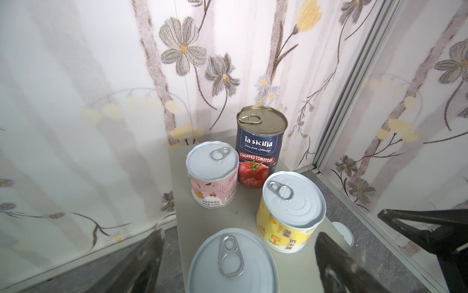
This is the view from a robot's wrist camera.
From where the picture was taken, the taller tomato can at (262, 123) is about 0.226 meters away.
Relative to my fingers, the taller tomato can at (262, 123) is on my right.
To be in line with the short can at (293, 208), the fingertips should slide 0.064 meters right.
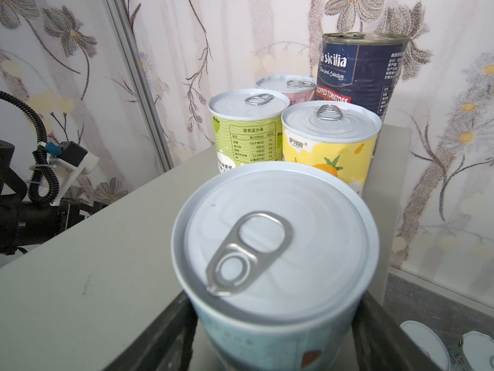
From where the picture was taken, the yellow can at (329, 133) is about 0.147 meters away.
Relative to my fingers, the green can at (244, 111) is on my left.
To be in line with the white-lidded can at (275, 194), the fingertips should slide 0.003 meters right.
